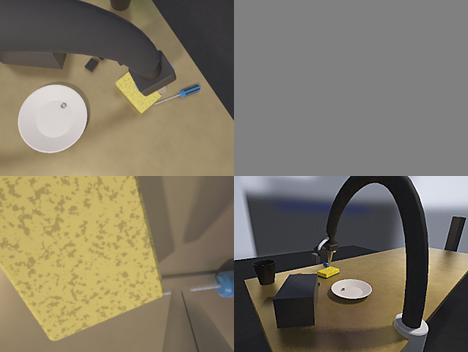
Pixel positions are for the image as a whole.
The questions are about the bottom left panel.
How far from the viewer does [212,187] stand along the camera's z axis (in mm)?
144

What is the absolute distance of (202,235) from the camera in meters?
0.160

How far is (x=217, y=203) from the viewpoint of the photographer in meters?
0.150

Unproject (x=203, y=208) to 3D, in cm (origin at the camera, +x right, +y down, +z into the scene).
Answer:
(5.5, -3.5, 15.0)

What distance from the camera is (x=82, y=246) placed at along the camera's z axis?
4.42 inches

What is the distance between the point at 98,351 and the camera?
0.191 meters

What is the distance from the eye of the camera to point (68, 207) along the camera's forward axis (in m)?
0.102

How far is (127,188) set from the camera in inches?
4.07

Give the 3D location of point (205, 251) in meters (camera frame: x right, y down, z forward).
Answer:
(0.062, -0.009, 0.168)

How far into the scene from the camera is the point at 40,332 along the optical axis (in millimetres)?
168
